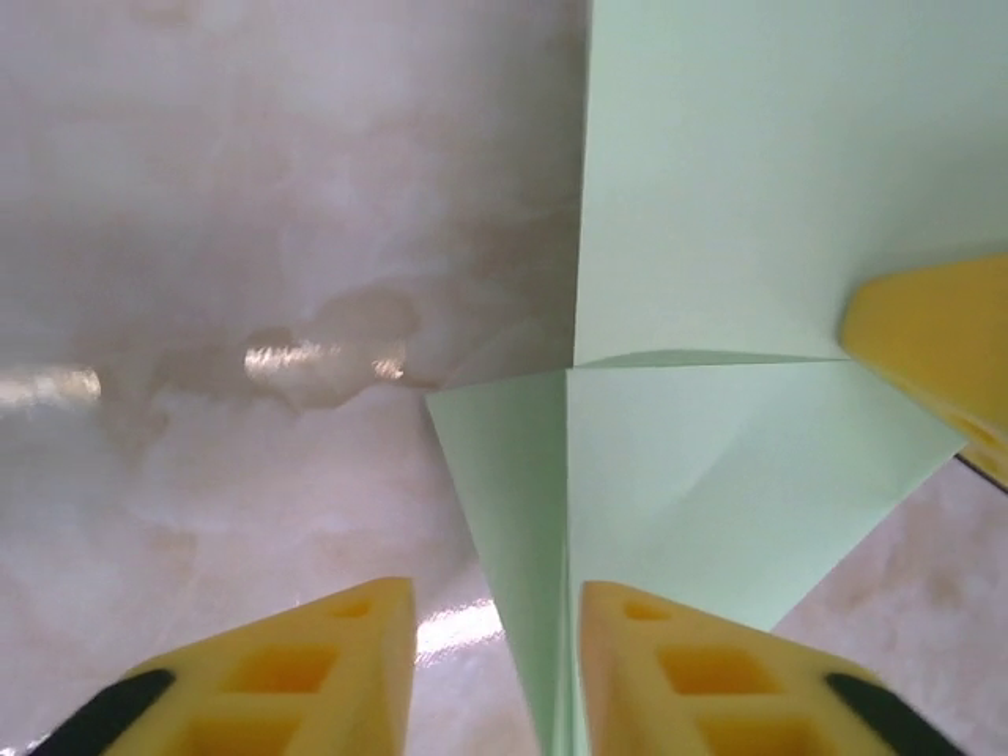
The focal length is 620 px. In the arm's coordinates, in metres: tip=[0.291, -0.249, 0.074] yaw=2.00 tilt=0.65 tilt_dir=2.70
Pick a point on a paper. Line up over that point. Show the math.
Paper: pixel (718, 400)
Where the gripper would land: (364, 513)
Offset right in the image ≈ 0.045 m
Offset up in the image ≈ 0.030 m
Image right, in the arm's axes = (cos(yaw), sin(yaw)) = (cos(2.00), sin(2.00)) = (-0.416, 0.909)
Image up, in the arm's axes = (-sin(yaw), cos(yaw)) = (-0.909, -0.416)
Move = offset right × image right + offset up × image up = 0.045 × (-0.416, 0.909) + 0.030 × (-0.909, -0.416) = (-0.046, 0.028) m
New position = tip + move = (0.291, -0.249) + (-0.046, 0.028) = (0.245, -0.221) m
Distance to move = √((-0.046)² + 0.028²) = 0.054 m
Lined up before moving (within 0.02 m)? 0.054 ≥ 0.02, so no
